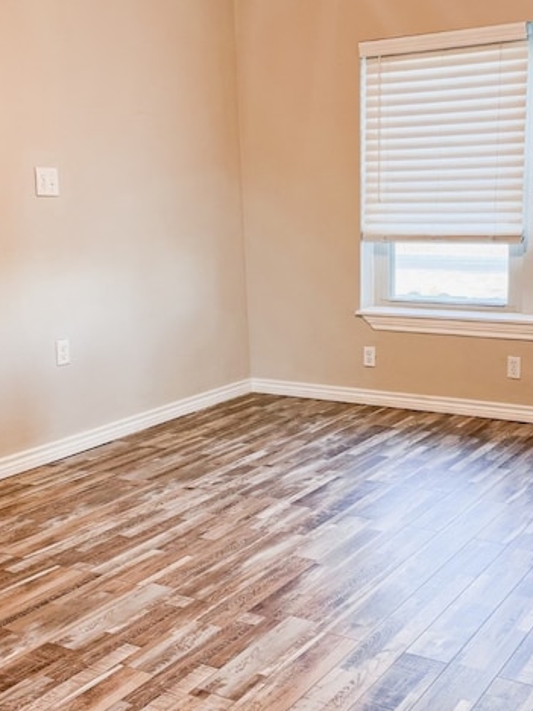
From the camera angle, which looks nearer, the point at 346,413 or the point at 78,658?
the point at 78,658

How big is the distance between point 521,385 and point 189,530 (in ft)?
6.89

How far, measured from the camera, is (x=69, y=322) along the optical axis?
4.10m

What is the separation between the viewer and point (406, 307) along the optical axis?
15.7 feet

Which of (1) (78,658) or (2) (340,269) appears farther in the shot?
(2) (340,269)

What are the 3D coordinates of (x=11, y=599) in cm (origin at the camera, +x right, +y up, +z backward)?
(-78, -75, -266)

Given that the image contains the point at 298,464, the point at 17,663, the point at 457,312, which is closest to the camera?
the point at 17,663

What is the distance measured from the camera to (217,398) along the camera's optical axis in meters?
5.05

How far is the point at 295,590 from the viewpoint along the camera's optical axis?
2605mm

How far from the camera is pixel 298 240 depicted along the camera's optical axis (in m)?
4.99

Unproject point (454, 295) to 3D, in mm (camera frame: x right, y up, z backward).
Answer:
(1042, 332, -4592)

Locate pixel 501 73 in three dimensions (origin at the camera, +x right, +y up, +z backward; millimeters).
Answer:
(1184, 1416, -4149)

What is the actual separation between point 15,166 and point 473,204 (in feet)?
7.34

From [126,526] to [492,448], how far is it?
1755 millimetres

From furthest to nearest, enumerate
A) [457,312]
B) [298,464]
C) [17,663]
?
[457,312] → [298,464] → [17,663]

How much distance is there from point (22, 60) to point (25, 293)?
1016 mm

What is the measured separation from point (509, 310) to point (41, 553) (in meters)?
2.66

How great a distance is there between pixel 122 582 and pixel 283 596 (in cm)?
53

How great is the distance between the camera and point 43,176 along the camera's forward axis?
3900mm

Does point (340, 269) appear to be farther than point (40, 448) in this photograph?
Yes

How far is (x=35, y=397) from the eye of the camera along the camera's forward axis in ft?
13.0

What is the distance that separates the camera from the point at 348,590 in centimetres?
259

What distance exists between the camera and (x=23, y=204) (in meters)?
3.83
